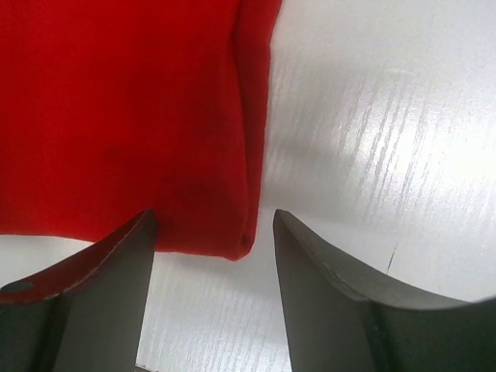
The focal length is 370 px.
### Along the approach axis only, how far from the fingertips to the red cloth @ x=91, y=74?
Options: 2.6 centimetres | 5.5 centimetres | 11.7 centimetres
5.5 centimetres

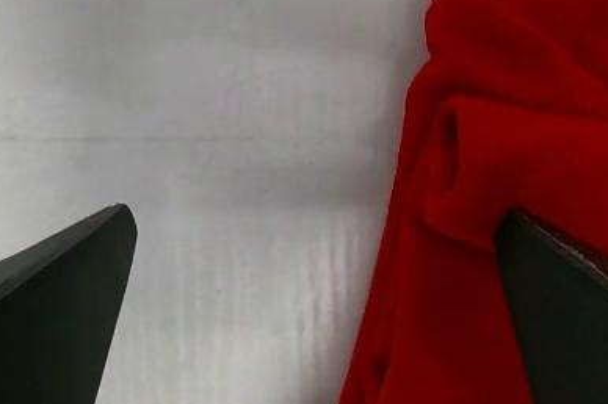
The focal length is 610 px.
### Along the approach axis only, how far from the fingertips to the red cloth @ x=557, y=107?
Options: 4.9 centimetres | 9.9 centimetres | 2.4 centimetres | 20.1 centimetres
2.4 centimetres

